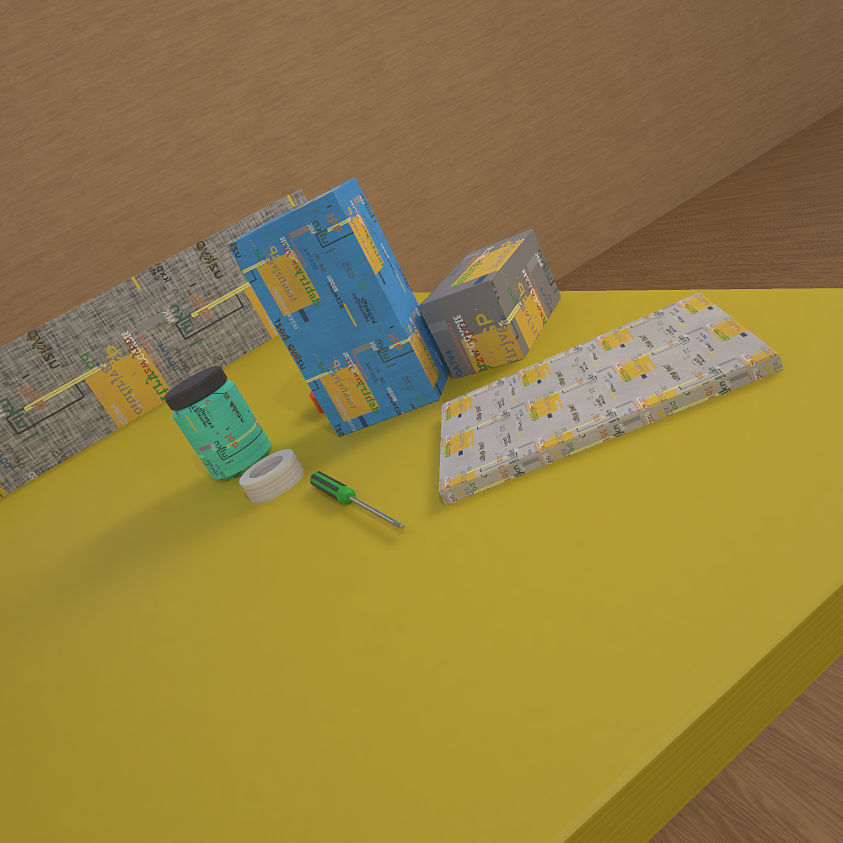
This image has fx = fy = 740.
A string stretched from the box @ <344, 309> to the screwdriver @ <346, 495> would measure 165 millimetres.
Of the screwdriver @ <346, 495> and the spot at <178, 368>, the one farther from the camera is the spot at <178, 368>.
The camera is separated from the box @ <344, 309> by 593 millimetres.
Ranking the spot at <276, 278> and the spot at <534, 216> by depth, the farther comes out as the spot at <534, 216>.
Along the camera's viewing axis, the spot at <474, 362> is 627 millimetres out.
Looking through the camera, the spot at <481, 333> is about 609 millimetres away.
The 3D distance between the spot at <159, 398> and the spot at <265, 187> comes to 2120 millimetres.
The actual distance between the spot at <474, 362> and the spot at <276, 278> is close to 177 millimetres.
